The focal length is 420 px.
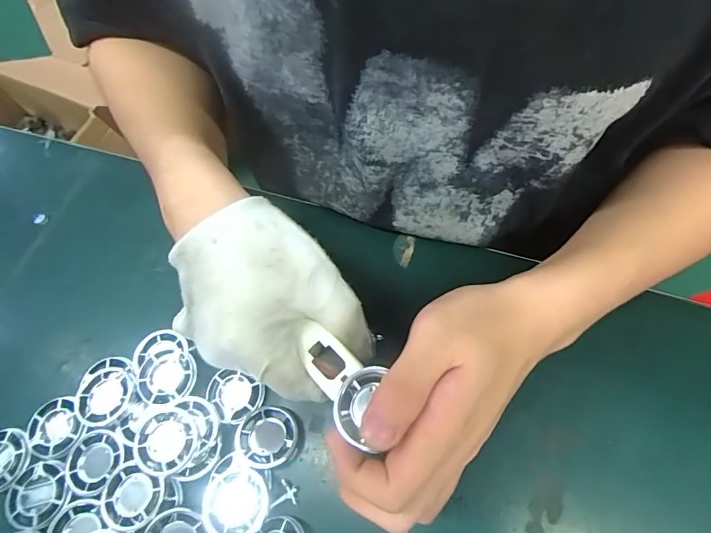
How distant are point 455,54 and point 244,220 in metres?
0.131

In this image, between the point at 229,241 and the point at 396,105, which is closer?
the point at 229,241

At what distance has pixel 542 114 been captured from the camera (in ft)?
0.688

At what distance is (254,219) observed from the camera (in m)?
0.225

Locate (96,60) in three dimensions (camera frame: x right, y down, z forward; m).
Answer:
(-0.197, -0.157, 0.334)

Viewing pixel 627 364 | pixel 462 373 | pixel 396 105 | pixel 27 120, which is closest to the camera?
pixel 462 373

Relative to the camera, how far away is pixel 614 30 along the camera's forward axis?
0.558 feet

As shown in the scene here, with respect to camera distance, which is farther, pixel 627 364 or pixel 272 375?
pixel 627 364

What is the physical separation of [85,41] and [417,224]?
11.27 inches

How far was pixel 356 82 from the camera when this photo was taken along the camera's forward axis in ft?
0.746

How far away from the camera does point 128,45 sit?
313 millimetres

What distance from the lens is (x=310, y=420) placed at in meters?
0.288

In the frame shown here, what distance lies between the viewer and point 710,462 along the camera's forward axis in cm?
25.4

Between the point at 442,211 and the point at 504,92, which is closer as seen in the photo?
the point at 504,92

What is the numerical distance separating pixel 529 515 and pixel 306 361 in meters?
0.167

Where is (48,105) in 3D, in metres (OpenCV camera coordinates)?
(-0.572, -0.302, 0.823)

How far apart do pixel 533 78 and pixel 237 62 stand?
0.161 metres

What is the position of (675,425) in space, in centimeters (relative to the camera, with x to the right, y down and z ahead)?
(20.6, 10.2, 26.3)

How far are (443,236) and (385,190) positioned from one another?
0.060m

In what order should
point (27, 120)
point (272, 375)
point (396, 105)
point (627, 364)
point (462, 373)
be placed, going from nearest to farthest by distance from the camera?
1. point (462, 373)
2. point (272, 375)
3. point (396, 105)
4. point (627, 364)
5. point (27, 120)

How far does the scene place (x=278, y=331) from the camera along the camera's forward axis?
0.213 meters

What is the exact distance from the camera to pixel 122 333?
0.335 m

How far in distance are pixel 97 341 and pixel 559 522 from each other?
0.346 m
